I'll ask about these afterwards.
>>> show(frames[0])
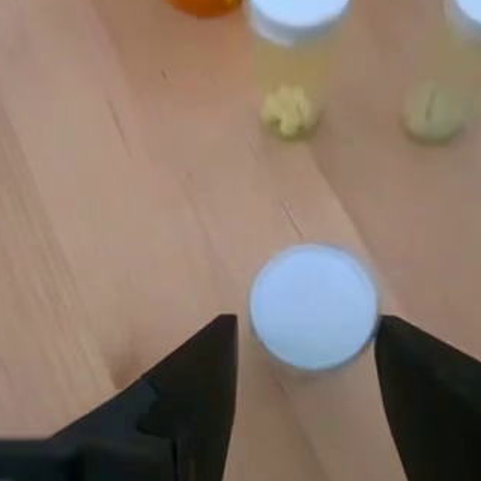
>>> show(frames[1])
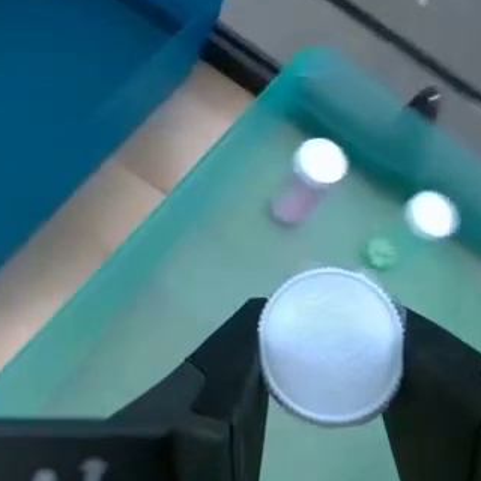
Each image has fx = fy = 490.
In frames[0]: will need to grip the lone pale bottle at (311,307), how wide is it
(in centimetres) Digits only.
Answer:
2.7
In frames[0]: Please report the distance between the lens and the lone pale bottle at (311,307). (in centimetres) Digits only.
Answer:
10.1
